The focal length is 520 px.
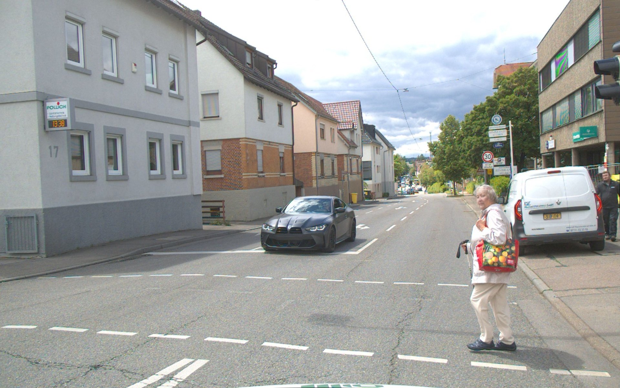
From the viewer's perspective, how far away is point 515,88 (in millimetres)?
45093

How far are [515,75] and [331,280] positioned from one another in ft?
135

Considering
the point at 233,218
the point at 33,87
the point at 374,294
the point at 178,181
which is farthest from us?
the point at 233,218

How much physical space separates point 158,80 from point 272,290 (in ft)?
45.5

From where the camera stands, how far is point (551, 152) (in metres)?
37.2

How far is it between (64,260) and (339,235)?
7246 millimetres

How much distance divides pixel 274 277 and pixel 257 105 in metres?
21.5

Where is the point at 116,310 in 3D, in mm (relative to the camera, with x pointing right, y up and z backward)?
(-2691, -1550, -7070)

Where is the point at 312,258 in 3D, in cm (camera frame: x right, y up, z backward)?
(-7, -153, -1236)

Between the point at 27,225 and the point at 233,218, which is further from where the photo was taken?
the point at 233,218

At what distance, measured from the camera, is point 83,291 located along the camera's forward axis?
884 cm

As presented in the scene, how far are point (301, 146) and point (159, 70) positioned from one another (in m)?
23.8

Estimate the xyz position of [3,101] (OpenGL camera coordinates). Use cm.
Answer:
(-846, 231, -1414)

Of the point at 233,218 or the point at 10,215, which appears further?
the point at 233,218

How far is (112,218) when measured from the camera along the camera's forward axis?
16.8 m

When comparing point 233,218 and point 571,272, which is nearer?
point 571,272

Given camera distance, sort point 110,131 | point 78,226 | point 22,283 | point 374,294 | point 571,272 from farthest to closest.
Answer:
point 110,131 > point 78,226 > point 22,283 > point 571,272 > point 374,294

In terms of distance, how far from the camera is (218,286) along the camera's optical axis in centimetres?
875

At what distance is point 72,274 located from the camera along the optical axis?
1152 cm

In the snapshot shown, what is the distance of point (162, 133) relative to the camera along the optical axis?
1990cm

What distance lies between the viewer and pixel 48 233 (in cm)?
1403

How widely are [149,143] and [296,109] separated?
2493 cm

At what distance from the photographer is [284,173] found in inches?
1363
